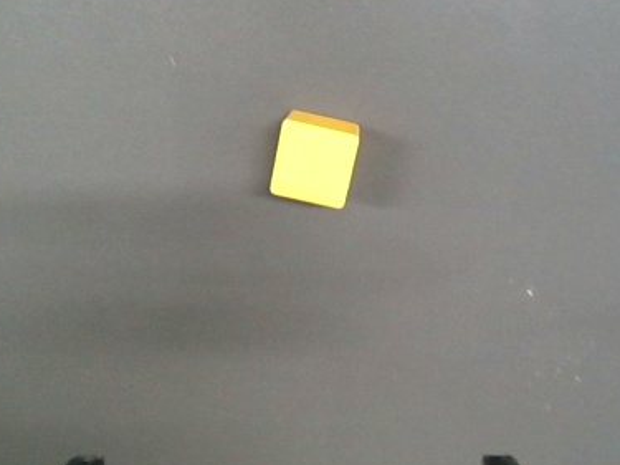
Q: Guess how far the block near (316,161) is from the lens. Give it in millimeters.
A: 411
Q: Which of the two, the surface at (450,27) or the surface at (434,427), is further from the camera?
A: surface at (434,427)
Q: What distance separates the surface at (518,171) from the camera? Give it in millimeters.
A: 453
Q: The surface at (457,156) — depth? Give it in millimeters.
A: 454
